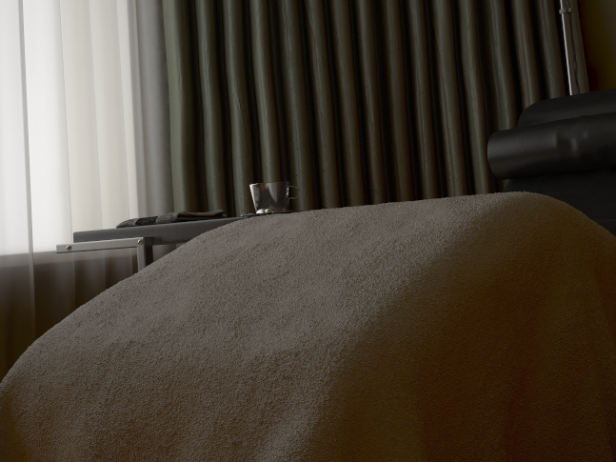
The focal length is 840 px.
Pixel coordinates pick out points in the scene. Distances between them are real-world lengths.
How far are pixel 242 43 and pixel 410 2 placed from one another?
64 cm

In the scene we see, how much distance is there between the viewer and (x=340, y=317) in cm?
89

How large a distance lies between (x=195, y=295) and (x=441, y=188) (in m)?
2.09

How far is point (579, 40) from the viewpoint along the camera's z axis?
9.76 feet

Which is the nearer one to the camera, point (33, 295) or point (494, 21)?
point (33, 295)

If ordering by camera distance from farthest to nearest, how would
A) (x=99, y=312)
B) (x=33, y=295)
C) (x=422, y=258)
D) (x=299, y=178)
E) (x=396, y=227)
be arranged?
(x=299, y=178)
(x=33, y=295)
(x=99, y=312)
(x=396, y=227)
(x=422, y=258)

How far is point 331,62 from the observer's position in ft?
9.88

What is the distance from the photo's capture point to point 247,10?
2981 mm

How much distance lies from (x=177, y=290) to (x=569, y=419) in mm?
534

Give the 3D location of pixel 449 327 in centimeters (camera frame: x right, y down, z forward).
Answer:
(15, 10, 91)

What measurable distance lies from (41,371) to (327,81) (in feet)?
6.48

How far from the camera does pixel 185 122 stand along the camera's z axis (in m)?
2.91

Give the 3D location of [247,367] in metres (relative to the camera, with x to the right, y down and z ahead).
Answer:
(-0.06, 0.14, 0.90)

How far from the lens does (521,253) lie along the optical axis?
103cm

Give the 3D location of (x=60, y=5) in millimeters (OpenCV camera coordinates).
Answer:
(-797, -726, 2687)

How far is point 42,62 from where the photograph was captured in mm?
2656

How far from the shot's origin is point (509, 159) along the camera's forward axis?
2.12 meters

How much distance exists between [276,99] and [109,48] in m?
0.60

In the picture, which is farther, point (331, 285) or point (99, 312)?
point (99, 312)

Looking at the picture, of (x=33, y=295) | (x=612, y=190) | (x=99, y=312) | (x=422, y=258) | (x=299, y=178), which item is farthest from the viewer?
(x=299, y=178)

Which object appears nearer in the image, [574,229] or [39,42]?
[574,229]

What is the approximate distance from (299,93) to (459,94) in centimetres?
62

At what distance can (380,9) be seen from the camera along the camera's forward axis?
3.02m
